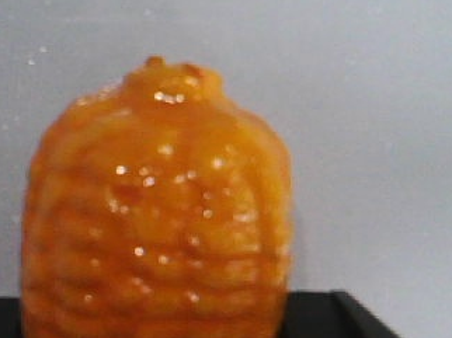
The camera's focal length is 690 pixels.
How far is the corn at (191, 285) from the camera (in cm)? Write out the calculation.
Actual span ~ 3.7 cm
Endpoints: (23, 285), (285, 285)
Span in pixels = 285 - 23 = 262 px
Distance = focal length * actual span / span in pixels = 690 * 3.7 / 262 = 9.7 cm
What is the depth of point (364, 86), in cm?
13.4
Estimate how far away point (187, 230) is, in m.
0.089
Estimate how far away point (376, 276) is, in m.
0.140
